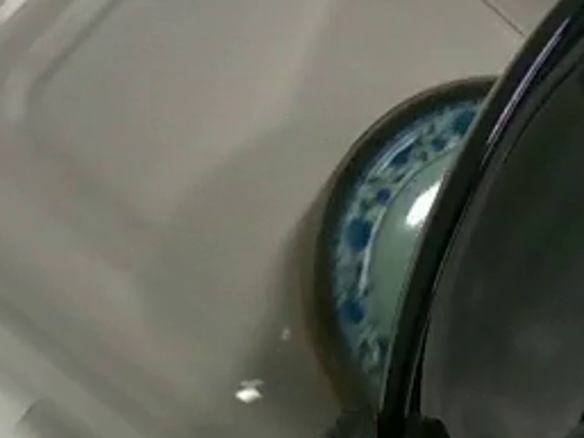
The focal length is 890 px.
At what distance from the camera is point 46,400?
37.0cm

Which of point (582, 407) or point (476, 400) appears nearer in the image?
point (476, 400)

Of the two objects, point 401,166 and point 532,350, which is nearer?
point 532,350

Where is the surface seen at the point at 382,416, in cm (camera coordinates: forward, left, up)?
(13.3, -1.4, -3.0)

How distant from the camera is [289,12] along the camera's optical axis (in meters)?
0.394

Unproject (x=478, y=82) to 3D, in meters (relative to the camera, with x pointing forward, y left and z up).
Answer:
(0.333, -0.070, 0.051)

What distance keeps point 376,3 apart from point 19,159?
16.0cm

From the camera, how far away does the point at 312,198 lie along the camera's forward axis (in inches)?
15.08

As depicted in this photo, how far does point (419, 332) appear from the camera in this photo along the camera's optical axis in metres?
0.130

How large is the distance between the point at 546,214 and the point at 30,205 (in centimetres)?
26.1

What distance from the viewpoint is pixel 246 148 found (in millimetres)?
385

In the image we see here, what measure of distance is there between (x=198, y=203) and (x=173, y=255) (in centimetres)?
2.4

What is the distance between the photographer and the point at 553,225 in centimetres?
17.0

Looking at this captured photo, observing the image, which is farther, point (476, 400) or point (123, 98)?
point (123, 98)

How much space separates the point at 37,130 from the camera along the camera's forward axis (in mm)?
385

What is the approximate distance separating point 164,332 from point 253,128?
9.2cm

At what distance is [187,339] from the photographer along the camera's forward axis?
14.73 inches

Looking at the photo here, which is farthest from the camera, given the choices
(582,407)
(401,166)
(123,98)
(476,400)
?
(123,98)

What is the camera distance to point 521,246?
16.6 cm

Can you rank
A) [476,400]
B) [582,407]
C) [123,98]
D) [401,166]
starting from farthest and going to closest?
[123,98]
[401,166]
[582,407]
[476,400]

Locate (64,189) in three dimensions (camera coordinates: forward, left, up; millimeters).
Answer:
(382, 89, 10)

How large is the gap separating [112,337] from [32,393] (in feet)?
0.124

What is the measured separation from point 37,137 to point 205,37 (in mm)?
79
